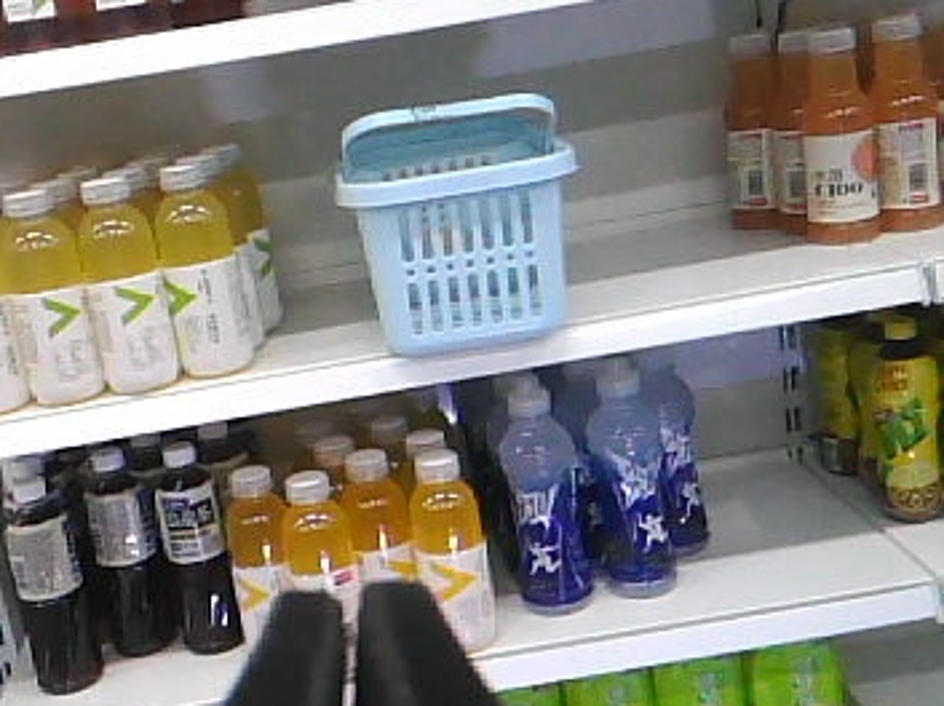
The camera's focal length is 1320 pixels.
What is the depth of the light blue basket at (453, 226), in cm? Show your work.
Real span ≈ 16.2 cm
Edges: (362, 239), (561, 211)
Span in pixels = √((561 - 362)² + (239 - 211)²) = 201 px
Depth = focal length · real span / span in pixels = 1320 · 16.2 / 201 = 106.4 cm
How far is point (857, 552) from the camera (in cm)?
128.5
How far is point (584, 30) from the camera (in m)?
1.412
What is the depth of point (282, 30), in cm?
104.4
